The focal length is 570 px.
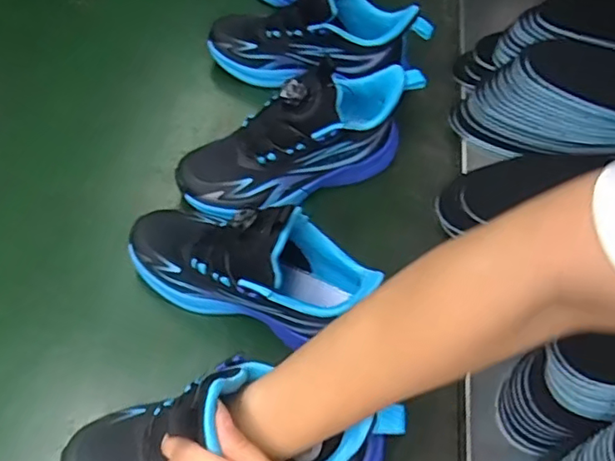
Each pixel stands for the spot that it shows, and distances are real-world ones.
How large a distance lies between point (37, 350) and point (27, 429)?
65 mm

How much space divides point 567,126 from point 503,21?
126.8 cm

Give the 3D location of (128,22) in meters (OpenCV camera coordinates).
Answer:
(-0.230, -0.268, 0.691)

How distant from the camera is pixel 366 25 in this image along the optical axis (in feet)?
2.007

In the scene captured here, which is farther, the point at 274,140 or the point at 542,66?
the point at 542,66

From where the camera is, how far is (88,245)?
0.520 m

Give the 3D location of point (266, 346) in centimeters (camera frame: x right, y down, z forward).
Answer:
(-3.6, 9.8, 48.9)

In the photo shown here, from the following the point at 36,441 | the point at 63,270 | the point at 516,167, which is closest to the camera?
the point at 36,441

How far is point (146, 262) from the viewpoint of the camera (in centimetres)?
47.8

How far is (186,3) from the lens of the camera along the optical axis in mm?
730

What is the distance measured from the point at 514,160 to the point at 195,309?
335mm

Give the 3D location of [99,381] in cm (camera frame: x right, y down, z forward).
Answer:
(-17.5, 12.7, 46.4)

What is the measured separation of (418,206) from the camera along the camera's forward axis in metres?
0.585

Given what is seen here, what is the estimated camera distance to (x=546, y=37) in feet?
1.866

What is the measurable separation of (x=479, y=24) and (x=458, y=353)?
5.138 ft

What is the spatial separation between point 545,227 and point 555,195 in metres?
0.018

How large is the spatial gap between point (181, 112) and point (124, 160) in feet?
0.301

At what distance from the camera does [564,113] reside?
0.550 meters

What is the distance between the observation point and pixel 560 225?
26.6cm

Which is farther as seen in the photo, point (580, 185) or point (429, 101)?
point (429, 101)

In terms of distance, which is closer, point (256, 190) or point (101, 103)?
point (256, 190)

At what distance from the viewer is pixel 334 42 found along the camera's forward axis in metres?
0.568

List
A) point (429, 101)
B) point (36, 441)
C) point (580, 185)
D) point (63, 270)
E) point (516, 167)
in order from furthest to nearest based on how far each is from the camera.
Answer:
1. point (429, 101)
2. point (516, 167)
3. point (63, 270)
4. point (36, 441)
5. point (580, 185)
